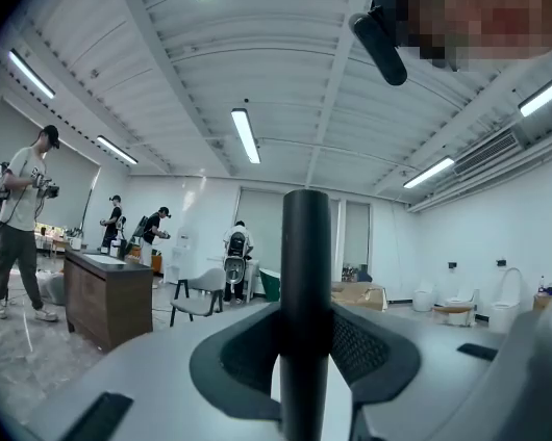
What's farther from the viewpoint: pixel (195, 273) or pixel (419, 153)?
My answer is pixel (195, 273).

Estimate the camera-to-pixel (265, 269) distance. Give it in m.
Roughly 3.14 m.

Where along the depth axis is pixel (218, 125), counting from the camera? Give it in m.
2.46 m.

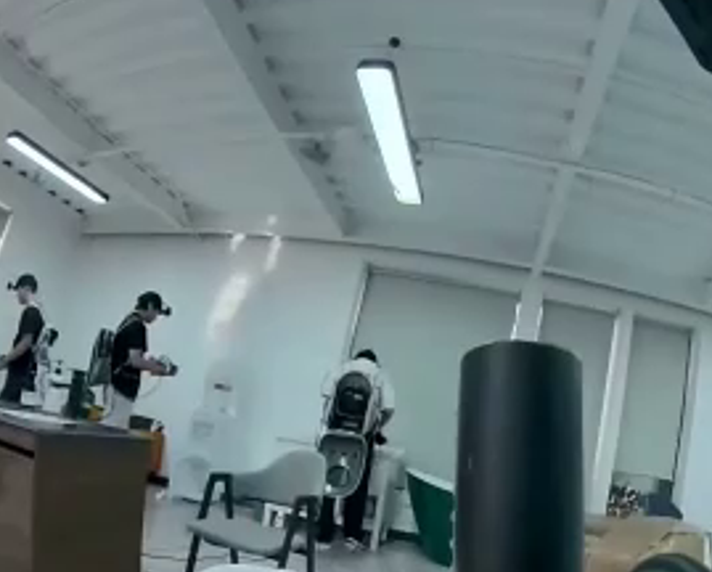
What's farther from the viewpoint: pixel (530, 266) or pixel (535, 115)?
My answer is pixel (530, 266).

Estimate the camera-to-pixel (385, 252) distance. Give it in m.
Roughly 4.32 m.

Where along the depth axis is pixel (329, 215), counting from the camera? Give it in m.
3.97 m.

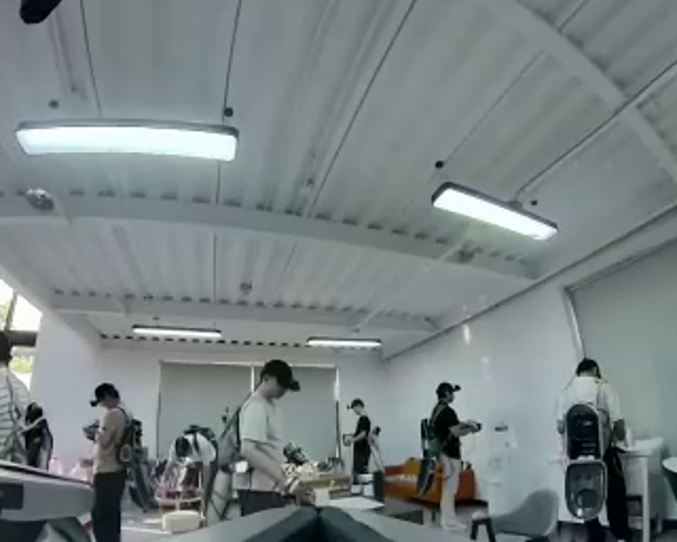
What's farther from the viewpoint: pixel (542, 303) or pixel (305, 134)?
My answer is pixel (542, 303).

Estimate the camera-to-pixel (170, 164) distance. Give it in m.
Roughly 2.13 m.

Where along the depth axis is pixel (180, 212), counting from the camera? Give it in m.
2.38 m.

